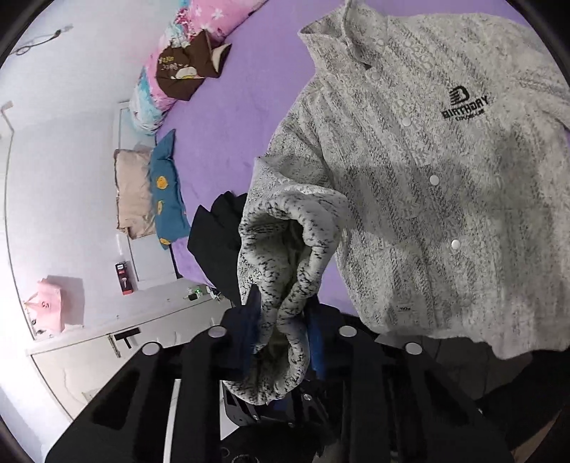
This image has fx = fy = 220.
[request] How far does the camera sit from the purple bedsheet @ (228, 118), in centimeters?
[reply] The depth is 68.2cm.
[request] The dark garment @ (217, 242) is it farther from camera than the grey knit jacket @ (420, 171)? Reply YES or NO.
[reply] YES
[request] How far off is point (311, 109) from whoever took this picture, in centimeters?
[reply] Estimated at 38.2cm.
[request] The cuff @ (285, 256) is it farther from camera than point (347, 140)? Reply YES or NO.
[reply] NO
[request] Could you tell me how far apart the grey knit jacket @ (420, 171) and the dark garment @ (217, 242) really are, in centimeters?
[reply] Around 59.8cm.
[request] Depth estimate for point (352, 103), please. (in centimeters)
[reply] Somewhere near 31.7cm.
